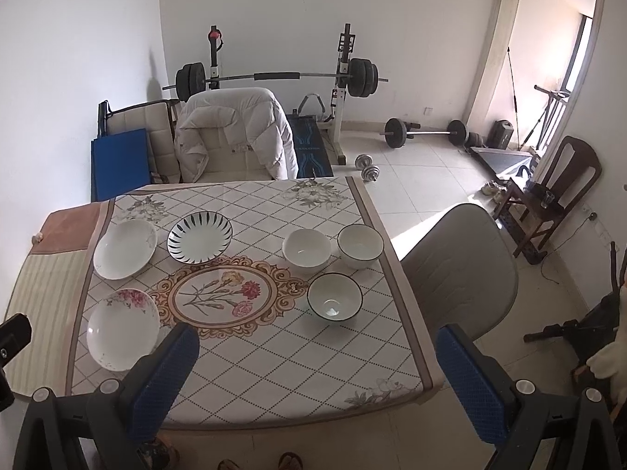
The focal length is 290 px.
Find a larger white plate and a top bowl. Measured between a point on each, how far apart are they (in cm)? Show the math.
Larger white plate: pixel (124, 249), depth ≈ 65.9 cm
Top bowl: pixel (361, 243), depth ≈ 73.0 cm
Offset across the image ≈ 64.5 cm
Depth offset = 73.0 − 65.9 = 7.1 cm
Straight-line distance = √(offset across the image² + depth offset²) = √(64.5² + 7.1²) = 64.9 cm
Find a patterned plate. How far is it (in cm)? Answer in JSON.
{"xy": [201, 235], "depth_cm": 71.2}
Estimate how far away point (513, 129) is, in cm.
266.4
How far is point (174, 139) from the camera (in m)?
1.225
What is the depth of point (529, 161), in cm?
244.2
